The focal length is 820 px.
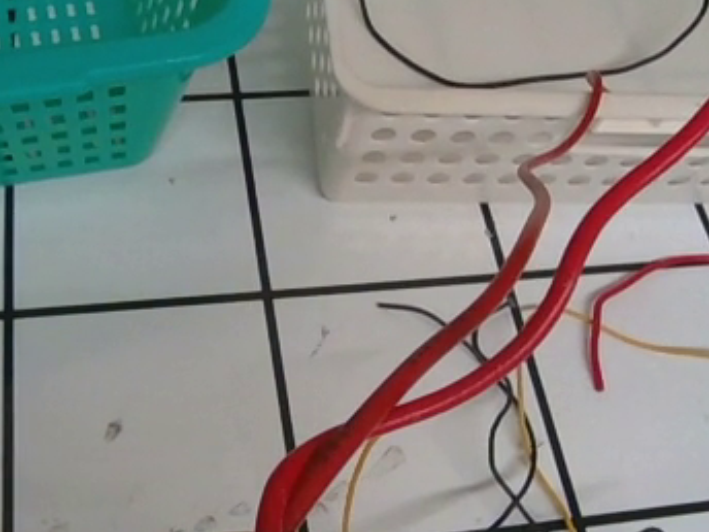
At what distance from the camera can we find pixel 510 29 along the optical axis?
41.3cm

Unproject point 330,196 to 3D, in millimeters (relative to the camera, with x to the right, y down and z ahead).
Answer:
(-11, -29, 344)

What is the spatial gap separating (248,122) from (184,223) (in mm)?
59

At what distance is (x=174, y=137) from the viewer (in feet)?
1.138

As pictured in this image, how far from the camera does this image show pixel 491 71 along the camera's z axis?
15.62 inches

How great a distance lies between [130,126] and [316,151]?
0.085 meters

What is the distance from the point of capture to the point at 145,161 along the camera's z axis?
0.338 m

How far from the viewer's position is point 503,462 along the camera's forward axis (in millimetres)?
307

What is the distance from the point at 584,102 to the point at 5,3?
10.13 inches

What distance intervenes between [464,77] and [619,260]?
109 millimetres

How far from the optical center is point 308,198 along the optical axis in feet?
1.133

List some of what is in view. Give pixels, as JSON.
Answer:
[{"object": "red cable", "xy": [440, 349]}]

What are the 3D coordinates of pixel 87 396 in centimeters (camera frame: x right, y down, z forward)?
(-9.7, 4.8, 28.6)

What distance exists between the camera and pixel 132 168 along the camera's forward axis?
335mm

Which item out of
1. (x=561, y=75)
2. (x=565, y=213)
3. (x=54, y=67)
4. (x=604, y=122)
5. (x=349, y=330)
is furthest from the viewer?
(x=561, y=75)

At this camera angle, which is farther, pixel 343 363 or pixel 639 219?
pixel 639 219

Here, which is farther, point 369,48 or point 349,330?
point 369,48

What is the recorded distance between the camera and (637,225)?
1.221ft
